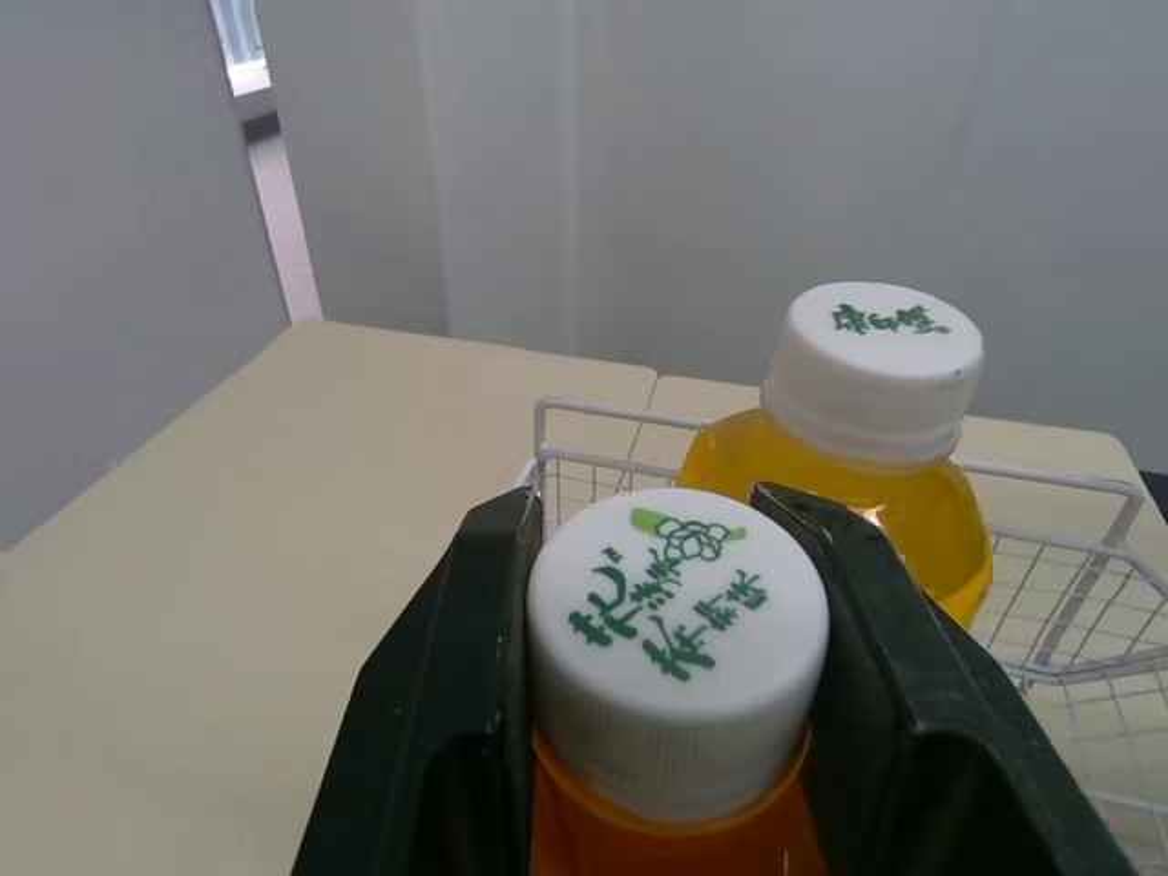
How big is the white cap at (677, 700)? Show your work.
Real size ~ 3.5 cm
Edges: (677, 490), (677, 822)
Size in the image = 822 - 490 = 332 px
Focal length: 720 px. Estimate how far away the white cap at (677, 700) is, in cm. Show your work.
Depth = focal length * real size / size in the image = 720 * 3.5 / 332 = 7.6 cm
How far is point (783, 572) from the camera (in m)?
0.07
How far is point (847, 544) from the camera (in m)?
0.08
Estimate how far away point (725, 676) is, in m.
0.07
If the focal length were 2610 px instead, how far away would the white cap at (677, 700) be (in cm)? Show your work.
Depth = focal length * real size / size in the image = 2610 * 3.5 / 332 = 27.5 cm
